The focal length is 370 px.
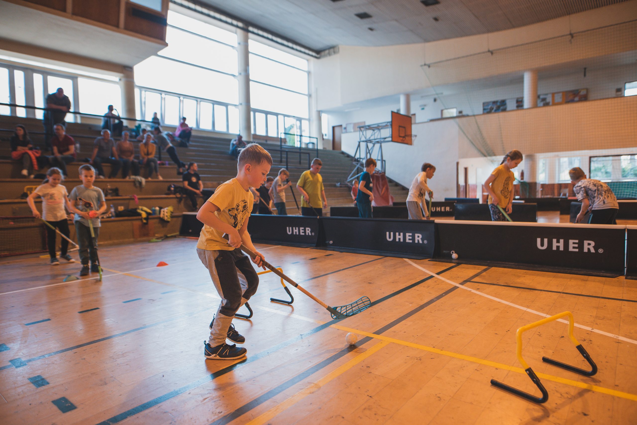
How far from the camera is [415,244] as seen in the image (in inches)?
265

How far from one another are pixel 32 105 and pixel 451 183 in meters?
19.5

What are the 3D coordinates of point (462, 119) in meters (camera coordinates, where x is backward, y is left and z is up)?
(-17.94, -7.07, 4.55)

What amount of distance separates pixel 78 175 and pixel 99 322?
840 centimetres

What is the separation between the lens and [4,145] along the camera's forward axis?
34.9ft

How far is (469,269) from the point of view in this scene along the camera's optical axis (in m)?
5.72

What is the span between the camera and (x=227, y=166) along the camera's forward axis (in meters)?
15.6

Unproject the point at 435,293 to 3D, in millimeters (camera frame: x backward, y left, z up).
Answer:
(-4512, -1438, -995)

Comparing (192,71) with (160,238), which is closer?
(160,238)

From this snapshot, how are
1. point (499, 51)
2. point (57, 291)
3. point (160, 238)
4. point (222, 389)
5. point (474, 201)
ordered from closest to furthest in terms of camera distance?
point (222, 389) < point (57, 291) < point (160, 238) < point (474, 201) < point (499, 51)

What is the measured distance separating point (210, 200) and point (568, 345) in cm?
305

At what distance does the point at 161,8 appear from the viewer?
13.5 m

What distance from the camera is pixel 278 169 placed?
16594 mm

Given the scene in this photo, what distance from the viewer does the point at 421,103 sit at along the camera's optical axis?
73.8 feet

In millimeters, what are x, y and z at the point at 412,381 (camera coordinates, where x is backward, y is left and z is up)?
(-2488, -638, -1147)

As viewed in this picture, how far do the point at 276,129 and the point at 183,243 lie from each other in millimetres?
16562

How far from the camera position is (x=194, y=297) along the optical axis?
4684 mm

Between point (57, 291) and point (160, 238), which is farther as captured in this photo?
point (160, 238)

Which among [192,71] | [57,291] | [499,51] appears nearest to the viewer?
[57,291]

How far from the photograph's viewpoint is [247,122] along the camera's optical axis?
21.2 metres

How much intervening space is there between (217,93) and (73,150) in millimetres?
12428

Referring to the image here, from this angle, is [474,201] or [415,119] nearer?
[474,201]

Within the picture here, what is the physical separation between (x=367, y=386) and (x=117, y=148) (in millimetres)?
11613
